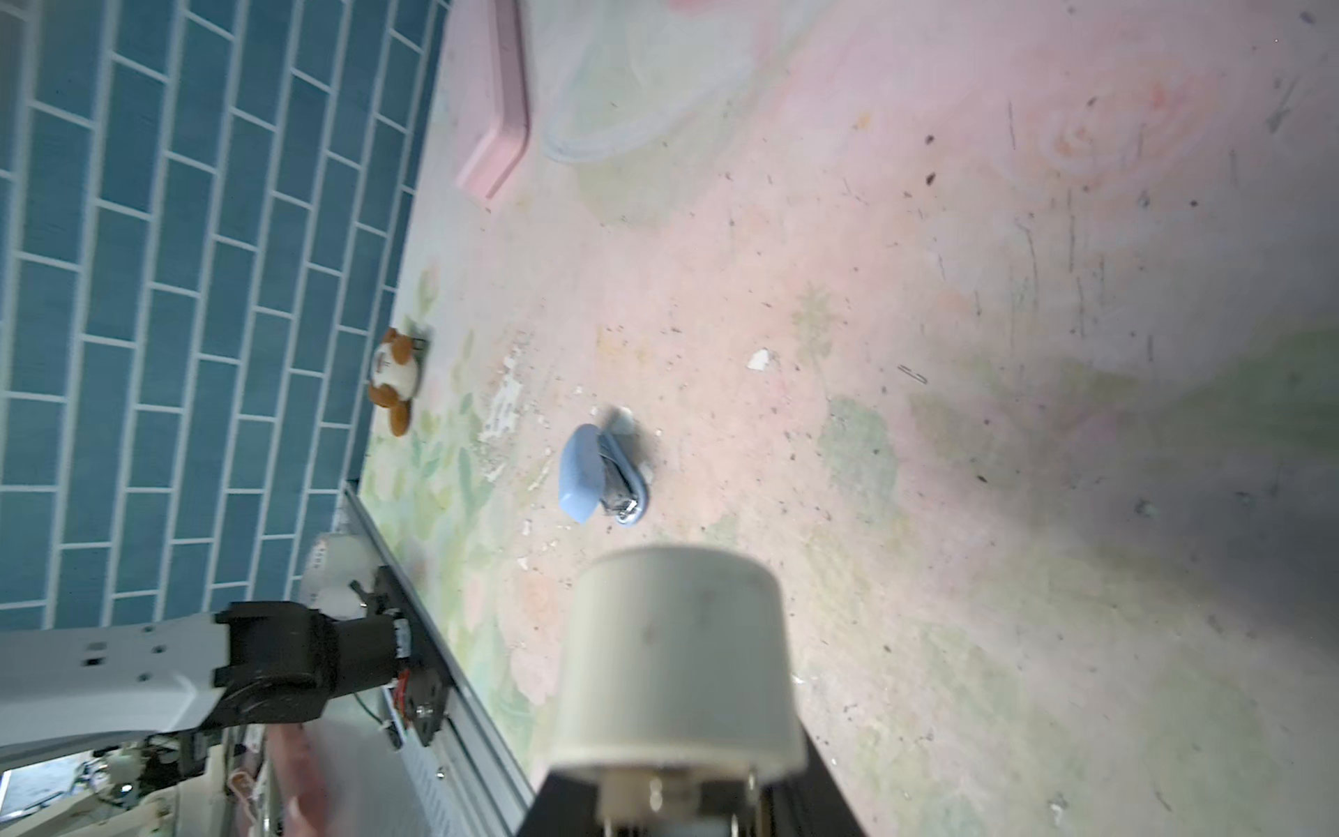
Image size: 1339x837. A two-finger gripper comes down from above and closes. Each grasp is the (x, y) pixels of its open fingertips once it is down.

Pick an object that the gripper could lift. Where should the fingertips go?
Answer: [[596, 409], [620, 528]]

